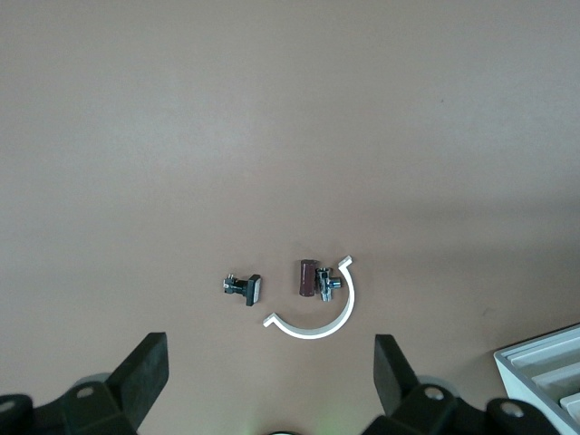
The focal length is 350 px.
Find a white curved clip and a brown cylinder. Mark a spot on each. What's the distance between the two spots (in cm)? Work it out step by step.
White curved clip: at (306, 334), depth ≈ 64.4 cm
Brown cylinder: at (306, 265), depth ≈ 61.5 cm
Difference across the image ≈ 13.2 cm
Depth difference = 64.4 − 61.5 = 2.9 cm
Straight-line distance = √(difference across the image² + depth difference²) = √(13.2² + 2.9²) = 13.5 cm
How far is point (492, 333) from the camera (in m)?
0.64
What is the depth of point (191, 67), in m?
0.59
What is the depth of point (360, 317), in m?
0.65
